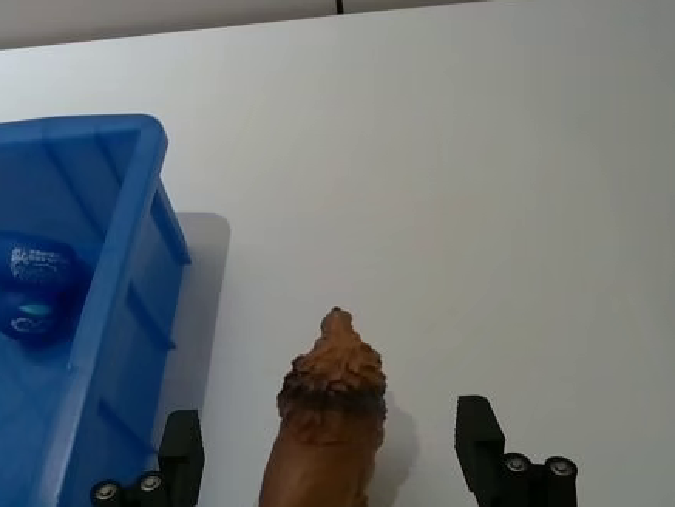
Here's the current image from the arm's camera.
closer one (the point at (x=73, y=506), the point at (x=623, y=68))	the point at (x=73, y=506)
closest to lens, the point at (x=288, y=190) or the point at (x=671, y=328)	the point at (x=671, y=328)
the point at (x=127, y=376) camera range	0.213 m
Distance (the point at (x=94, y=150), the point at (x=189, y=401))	0.114 m
